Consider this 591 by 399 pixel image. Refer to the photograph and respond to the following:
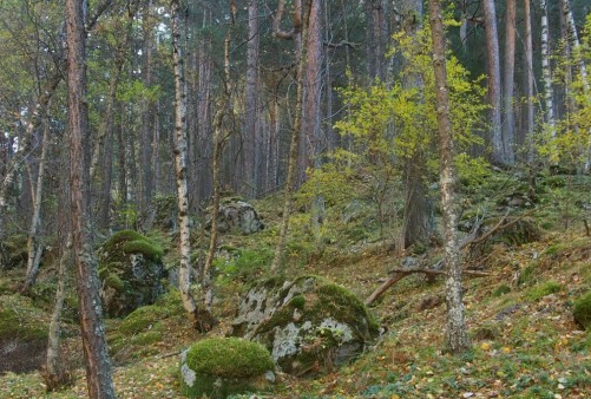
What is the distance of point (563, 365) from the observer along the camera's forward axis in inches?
236

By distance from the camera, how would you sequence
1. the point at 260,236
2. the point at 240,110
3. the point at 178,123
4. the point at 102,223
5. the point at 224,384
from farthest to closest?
the point at 240,110 → the point at 102,223 → the point at 260,236 → the point at 178,123 → the point at 224,384

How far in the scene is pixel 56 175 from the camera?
15702 mm

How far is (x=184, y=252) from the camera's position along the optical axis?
1113 cm

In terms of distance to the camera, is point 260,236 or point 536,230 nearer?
point 536,230

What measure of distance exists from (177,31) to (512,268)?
7627 mm

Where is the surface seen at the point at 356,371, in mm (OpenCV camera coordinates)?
(778, 2196, 7077)

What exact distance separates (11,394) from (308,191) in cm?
728

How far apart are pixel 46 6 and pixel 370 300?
37.0ft

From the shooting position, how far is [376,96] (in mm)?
11088

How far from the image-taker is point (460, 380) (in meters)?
6.16

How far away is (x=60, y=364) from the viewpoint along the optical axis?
781 cm

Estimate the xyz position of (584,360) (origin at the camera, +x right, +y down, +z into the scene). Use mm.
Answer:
(3042, 1704, 5984)

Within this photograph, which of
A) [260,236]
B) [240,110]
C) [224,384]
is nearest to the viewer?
[224,384]

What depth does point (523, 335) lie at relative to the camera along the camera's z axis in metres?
6.86

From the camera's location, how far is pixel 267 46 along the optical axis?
23.6 meters

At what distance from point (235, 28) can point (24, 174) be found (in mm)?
9236

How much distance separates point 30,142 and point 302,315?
780cm

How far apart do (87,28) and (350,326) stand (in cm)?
542

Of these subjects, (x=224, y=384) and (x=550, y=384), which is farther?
(x=224, y=384)

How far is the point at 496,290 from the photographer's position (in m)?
8.86

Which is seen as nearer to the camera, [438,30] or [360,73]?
[438,30]

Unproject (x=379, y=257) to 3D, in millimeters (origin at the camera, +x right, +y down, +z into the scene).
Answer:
(1905, 1344, 12799)
